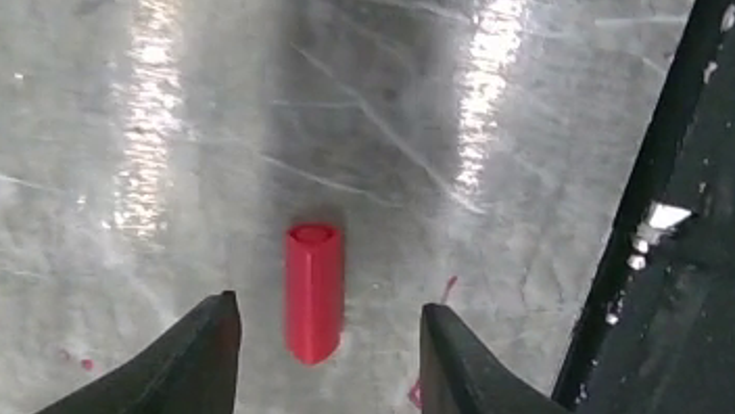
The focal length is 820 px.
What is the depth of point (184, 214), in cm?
18.1
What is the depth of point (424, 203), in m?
0.18
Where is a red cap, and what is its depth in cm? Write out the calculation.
Pixel: (312, 293)
Edges: (314, 222), (314, 364)
Size in the image = 364 - 222 = 142 px
True size: about 3.3 cm
Distance from the camera = focal length * true size / size in the image = 820 * 3.3 / 142 = 19.1 cm
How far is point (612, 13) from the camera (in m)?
0.16
